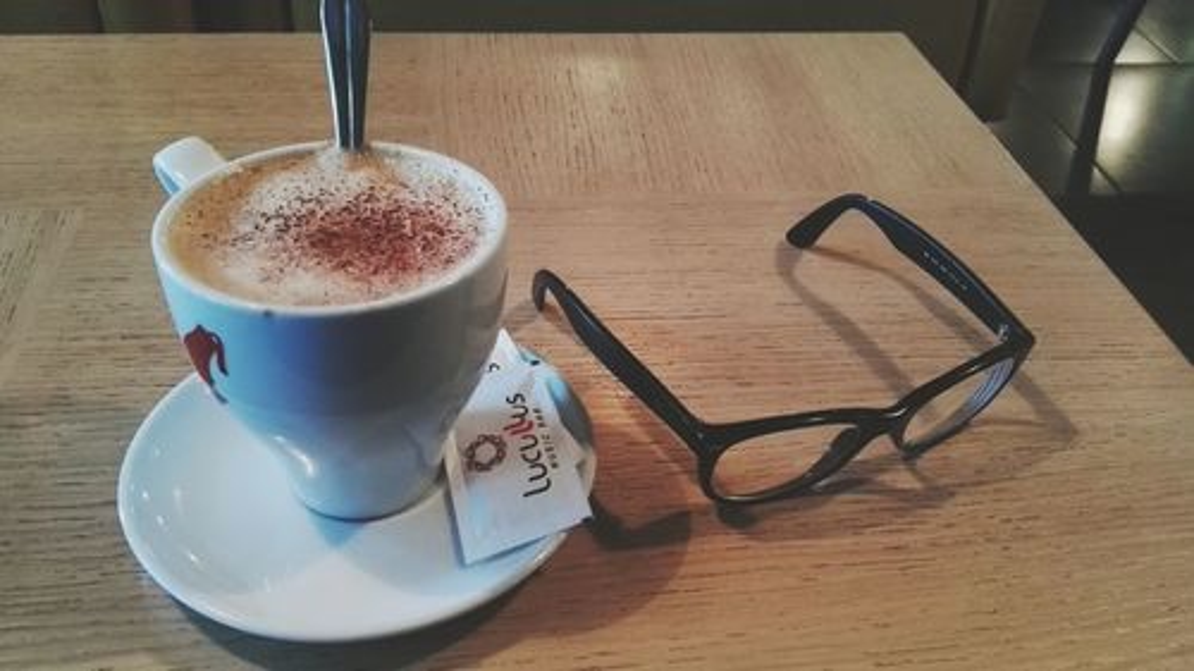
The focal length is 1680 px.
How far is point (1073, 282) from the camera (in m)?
0.663
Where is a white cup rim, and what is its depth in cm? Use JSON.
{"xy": [337, 309], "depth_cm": 44.9}
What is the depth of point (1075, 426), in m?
0.584
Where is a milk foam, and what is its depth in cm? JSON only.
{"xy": [330, 228], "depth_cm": 49.5}
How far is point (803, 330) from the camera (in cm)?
62.8
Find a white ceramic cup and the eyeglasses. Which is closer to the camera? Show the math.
White ceramic cup: pixel (340, 359), depth: about 45.7 cm
Eyeglasses: pixel (839, 428), depth: about 56.5 cm
Comparison: 45.7 < 56.5
Closer to the camera: white ceramic cup
